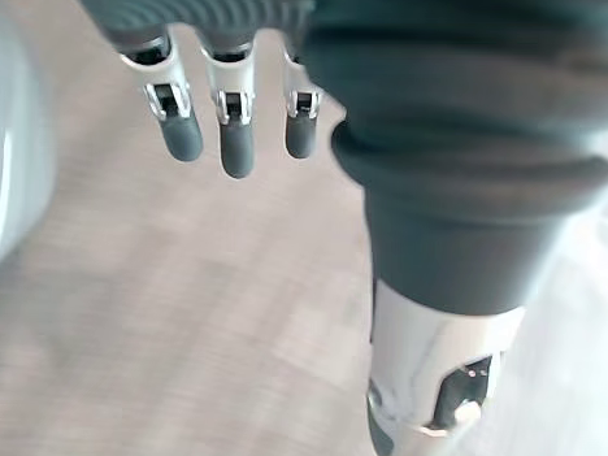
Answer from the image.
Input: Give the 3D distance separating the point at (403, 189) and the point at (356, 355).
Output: 76.1 cm
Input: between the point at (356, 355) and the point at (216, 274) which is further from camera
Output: the point at (356, 355)
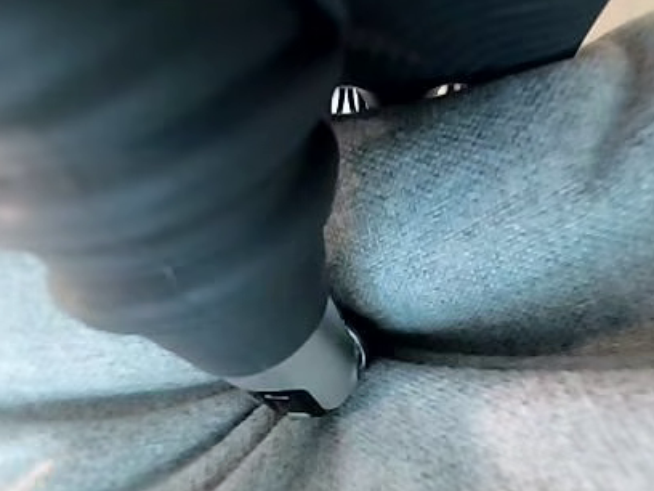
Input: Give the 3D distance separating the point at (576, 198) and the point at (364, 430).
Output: 5.3 cm
